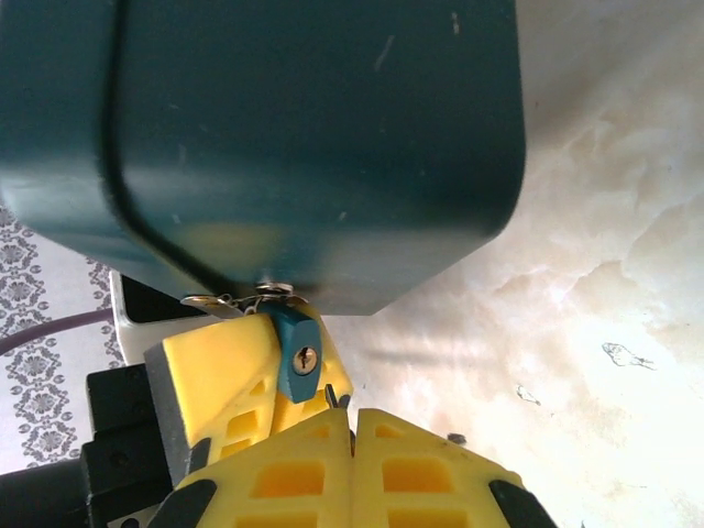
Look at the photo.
Camera-wise, the spot at (633, 184) or the spot at (66, 474), which is closer?
Answer: spot at (633, 184)
What distance is there between the spot at (169, 215) and the spot at (111, 352) in millimeters? A rough figure will do. Number only.
Answer: 764
Depth to the spot at (475, 404), please. Measure in millimeters. A rough figure will do. Number only.
Answer: 214
Is the spot at (111, 352) nearer than 300 millimetres to the camera or not? Return a boolean.
Answer: false
farther from camera: the spot at (169, 215) or the spot at (638, 288)?
Answer: spot at (638, 288)
